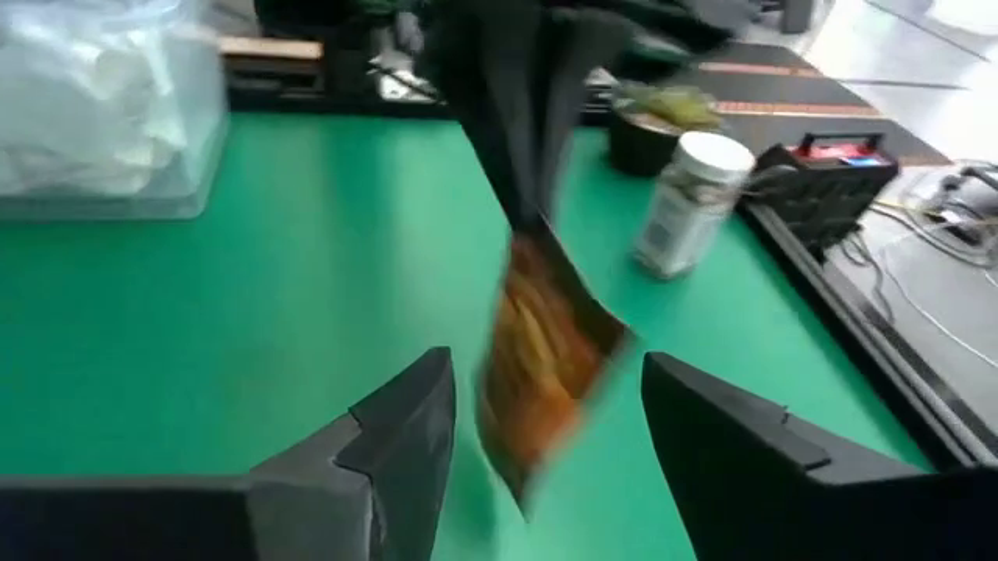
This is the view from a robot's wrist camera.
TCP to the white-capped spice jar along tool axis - 25.8 cm
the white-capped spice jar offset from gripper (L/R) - 12.6 cm to the right
